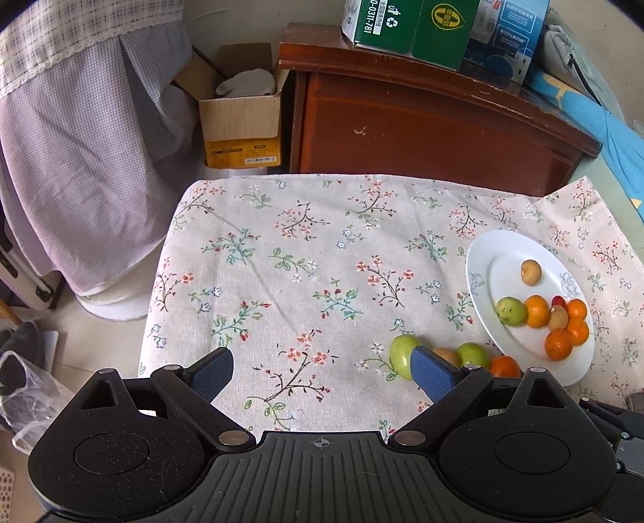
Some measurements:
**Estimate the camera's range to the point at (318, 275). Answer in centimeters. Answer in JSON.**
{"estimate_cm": 27.4}

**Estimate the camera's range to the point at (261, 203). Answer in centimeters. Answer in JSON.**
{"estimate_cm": 32.2}

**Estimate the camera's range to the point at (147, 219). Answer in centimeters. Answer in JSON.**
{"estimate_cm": 42.3}

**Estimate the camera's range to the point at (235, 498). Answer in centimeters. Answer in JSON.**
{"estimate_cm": 4.2}

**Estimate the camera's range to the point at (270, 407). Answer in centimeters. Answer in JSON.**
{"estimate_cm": 19.7}

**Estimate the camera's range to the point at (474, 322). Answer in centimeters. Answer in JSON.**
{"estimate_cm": 26.1}

